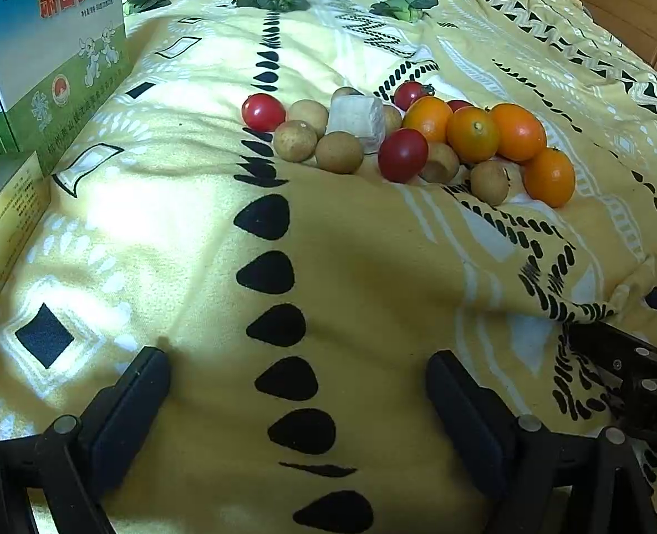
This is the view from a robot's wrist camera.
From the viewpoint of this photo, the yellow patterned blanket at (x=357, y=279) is 10.6 centimetres away.
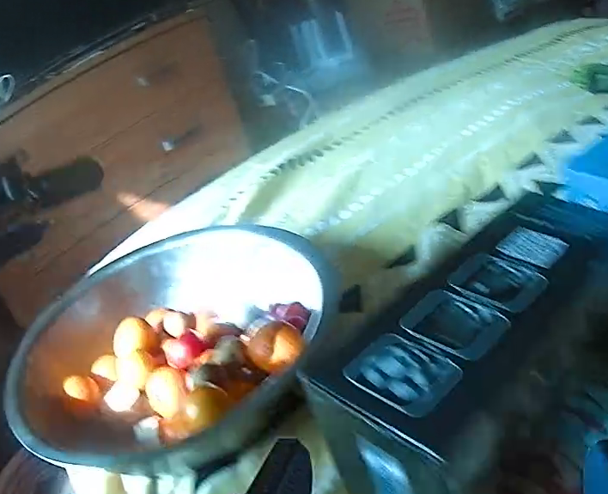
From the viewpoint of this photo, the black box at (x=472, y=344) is 19.6 centimetres away.
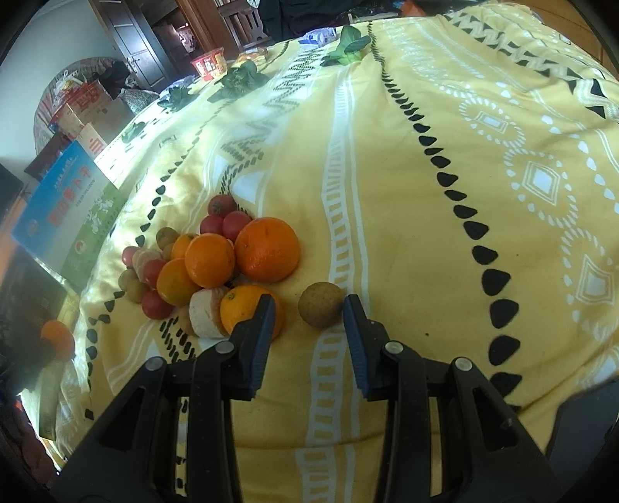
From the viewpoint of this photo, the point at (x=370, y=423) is 8.2 centimetres away.
